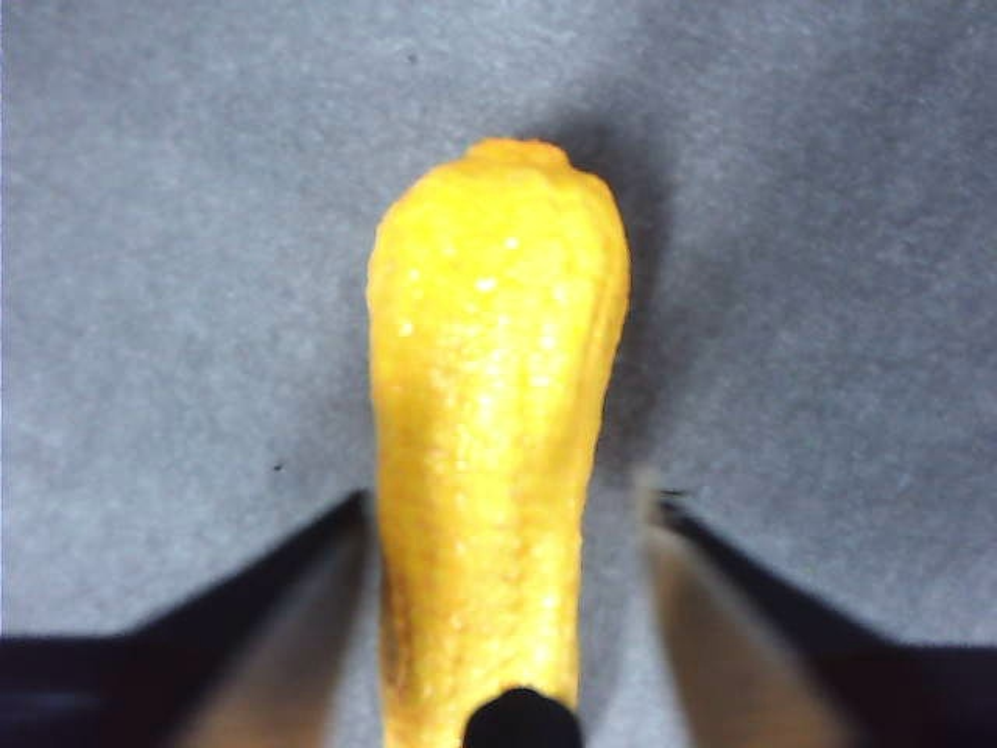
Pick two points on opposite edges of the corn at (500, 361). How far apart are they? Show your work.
True span ~ 8.4 cm
Opposite edges: (493, 139), (511, 687)
Span in the image = sqrt((511 - 493)**2 + (687 - 139)**2) = 548 px
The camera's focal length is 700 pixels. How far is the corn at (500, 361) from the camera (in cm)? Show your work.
Depth = focal length * true span / span in the image = 700 * 8.4 / 548 = 10.7 cm
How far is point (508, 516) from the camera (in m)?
0.10
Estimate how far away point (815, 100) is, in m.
0.13
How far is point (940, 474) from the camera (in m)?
0.14
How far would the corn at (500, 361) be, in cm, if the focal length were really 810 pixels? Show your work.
Depth = focal length * true span / span in the image = 810 * 8.4 / 548 = 12.4 cm
